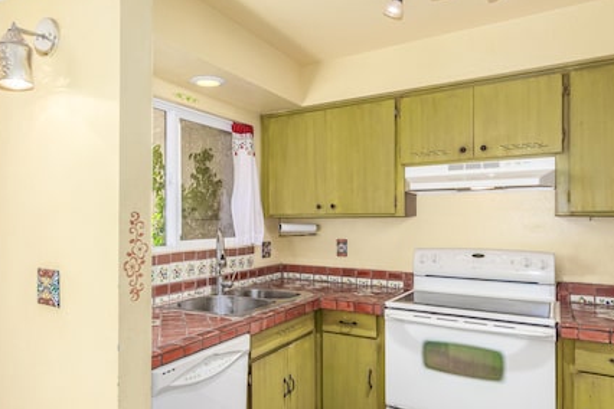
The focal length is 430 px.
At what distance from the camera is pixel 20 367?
4.40 ft

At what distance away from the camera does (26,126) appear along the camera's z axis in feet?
4.50

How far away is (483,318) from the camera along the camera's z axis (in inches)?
85.6

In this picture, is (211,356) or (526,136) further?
(526,136)

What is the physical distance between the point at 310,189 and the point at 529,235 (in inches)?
53.1

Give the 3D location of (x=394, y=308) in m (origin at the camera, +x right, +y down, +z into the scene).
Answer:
(0.46, 0.57, 2.38)

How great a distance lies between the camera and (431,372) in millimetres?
2291

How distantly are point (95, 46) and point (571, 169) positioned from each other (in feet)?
7.56

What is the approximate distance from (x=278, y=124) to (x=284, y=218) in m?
0.71

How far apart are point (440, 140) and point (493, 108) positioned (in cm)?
31

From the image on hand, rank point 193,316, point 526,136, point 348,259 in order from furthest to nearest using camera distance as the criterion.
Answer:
point 348,259 → point 526,136 → point 193,316

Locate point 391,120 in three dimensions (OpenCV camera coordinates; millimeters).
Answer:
(507, -520, 2765)

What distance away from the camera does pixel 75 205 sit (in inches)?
48.3

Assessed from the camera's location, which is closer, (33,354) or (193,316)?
(33,354)

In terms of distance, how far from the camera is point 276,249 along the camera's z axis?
3.31m

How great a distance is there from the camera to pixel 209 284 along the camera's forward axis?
260 centimetres

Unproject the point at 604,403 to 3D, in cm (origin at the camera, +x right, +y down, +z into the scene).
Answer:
(131, 89, 204)

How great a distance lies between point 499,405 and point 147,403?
172 centimetres

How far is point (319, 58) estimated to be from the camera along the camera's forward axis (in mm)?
2836

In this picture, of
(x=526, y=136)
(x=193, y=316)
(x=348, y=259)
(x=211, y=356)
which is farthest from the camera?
(x=348, y=259)

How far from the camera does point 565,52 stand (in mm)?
2322

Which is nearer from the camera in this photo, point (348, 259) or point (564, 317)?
point (564, 317)

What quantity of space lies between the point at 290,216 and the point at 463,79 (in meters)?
1.39
